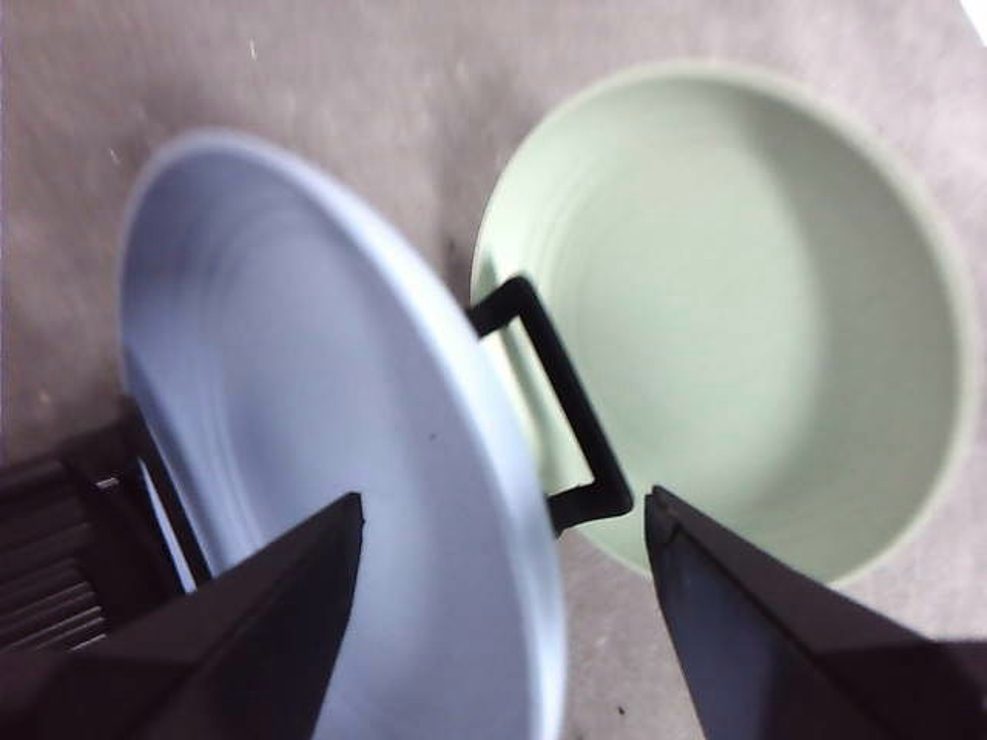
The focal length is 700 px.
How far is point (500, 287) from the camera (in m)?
0.29
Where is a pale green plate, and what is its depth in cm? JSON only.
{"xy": [751, 285], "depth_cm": 24.5}
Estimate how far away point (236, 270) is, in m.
0.21
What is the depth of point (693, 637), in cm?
9.4
